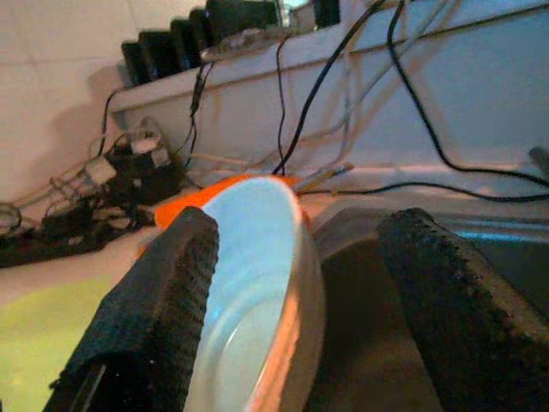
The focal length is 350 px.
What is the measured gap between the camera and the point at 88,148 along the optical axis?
832 millimetres

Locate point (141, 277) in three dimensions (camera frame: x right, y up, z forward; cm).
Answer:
(-2.6, -1.5, 6.7)

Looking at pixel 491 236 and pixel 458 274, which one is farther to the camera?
pixel 491 236

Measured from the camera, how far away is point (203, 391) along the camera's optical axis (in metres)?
0.197

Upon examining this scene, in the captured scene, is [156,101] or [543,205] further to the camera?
[156,101]

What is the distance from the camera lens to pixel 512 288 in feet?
0.202

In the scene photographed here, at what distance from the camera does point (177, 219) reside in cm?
9.0

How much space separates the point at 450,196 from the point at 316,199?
190mm

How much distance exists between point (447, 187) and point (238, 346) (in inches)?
14.26

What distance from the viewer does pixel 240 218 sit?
0.720 ft

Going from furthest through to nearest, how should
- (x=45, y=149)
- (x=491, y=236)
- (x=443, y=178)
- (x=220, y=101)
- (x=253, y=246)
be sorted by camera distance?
(x=45, y=149) → (x=220, y=101) → (x=443, y=178) → (x=491, y=236) → (x=253, y=246)

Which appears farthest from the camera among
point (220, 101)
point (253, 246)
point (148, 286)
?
point (220, 101)

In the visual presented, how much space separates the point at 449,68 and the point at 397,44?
0.065m

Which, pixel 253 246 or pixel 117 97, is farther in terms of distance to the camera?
pixel 117 97

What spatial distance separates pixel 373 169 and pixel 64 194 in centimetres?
67.3

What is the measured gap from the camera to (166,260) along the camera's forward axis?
7.1cm

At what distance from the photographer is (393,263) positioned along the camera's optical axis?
92 millimetres

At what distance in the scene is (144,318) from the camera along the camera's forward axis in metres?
0.058

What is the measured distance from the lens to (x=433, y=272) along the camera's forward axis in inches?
2.84

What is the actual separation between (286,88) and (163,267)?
503mm

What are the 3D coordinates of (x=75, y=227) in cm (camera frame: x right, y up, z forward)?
(-33.6, -4.3, 57.6)

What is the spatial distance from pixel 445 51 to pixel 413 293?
39.4cm

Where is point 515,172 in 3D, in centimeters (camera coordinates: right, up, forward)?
(27.7, 3.4, 39.0)
